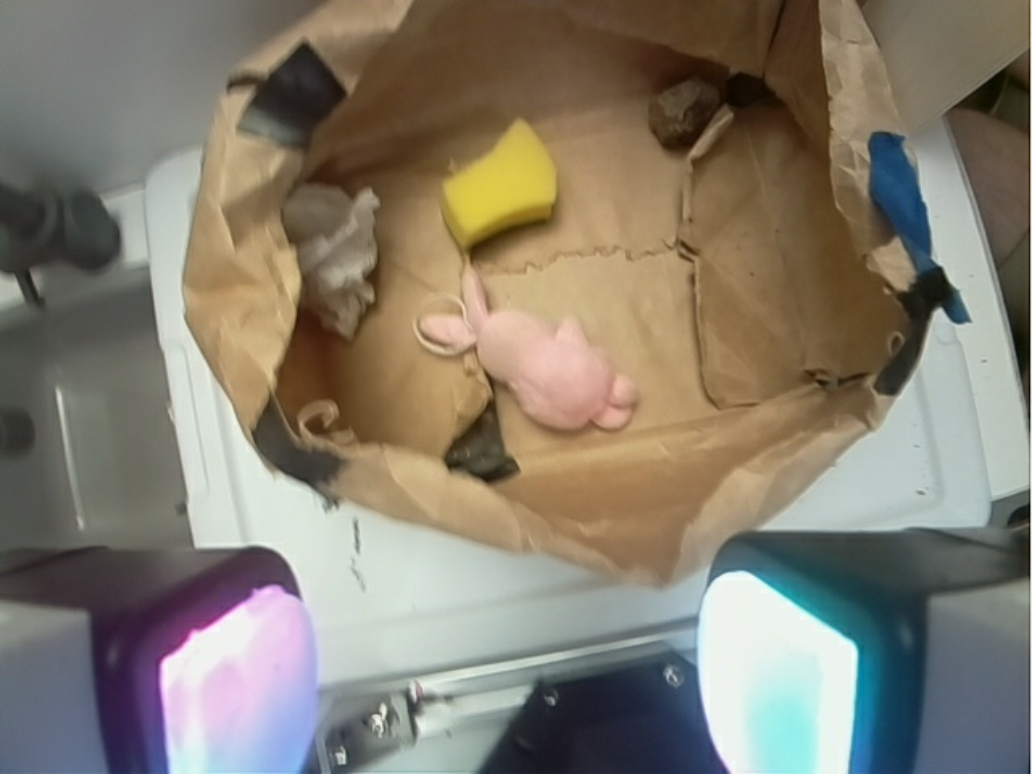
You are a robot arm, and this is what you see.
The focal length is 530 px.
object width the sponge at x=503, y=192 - 4 centimeters
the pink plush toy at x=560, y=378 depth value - 23 centimeters
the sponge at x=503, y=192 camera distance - 24 centimeters
